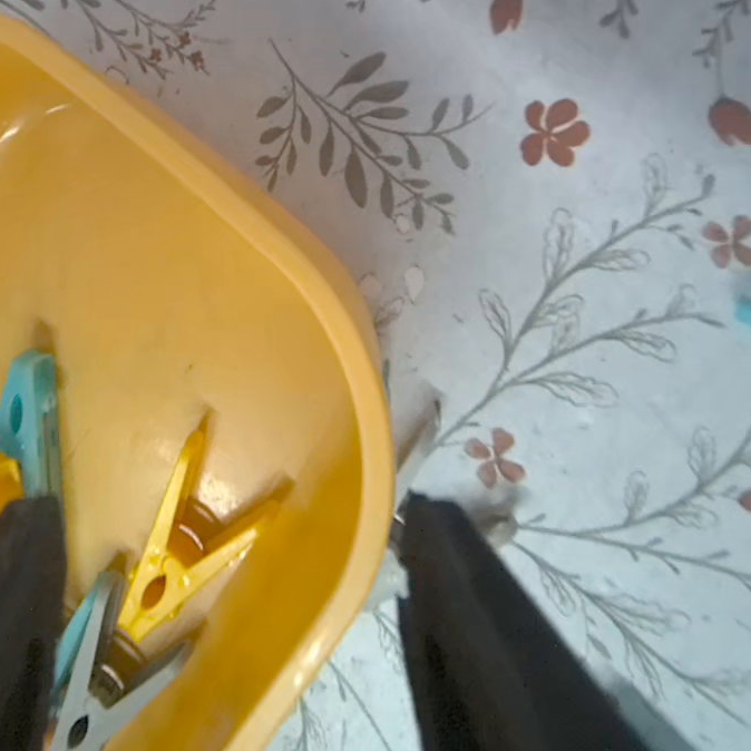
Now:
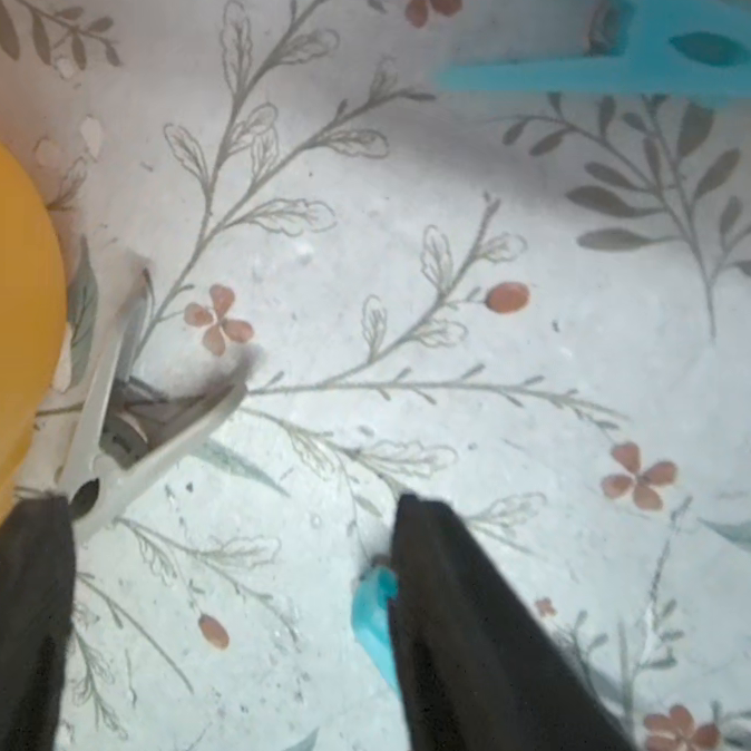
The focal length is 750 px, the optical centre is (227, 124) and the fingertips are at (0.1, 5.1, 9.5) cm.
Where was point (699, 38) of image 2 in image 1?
out of view
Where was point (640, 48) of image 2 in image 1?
out of view
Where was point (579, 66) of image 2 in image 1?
out of view
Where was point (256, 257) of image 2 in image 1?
[540, 415]
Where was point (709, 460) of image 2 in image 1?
out of view
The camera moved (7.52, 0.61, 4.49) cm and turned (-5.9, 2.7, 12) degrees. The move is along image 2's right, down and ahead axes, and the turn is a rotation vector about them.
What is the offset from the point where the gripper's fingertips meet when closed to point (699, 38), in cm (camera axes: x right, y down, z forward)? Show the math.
Same point in image 1: out of view, so can't triangulate
Depth ≈ 12.1 cm
Right of the camera = (x - centre x) · depth / focal length = (699 - 227) · 12.1 / 750 = 7.6 cm
Down from the camera = (y - centre y) · depth / focal length = (38 - 124) · 12.1 / 750 = -1.4 cm
From the fingertips = (right, down, depth) - fingertips = (7.6, -1.4, 12.1) - (0.1, 5.1, 9.5) = (7.5, -6.5, 2.6) cm
Between the fingers? no
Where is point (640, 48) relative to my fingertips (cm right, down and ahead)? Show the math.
Same point in image 1: out of view, so can't triangulate
Depth ≈ 12.0 cm
Right of the camera = (x - centre x) · depth / focal length = (640 - 227) · 12.0 / 750 = 6.6 cm
Down from the camera = (y - centre y) · depth / focal length = (48 - 124) · 12.0 / 750 = -1.2 cm
From the fingertips = (right, down, depth) - fingertips = (6.6, -1.2, 12.0) - (0.1, 5.1, 9.5) = (6.5, -6.3, 2.5) cm
Between the fingers? no
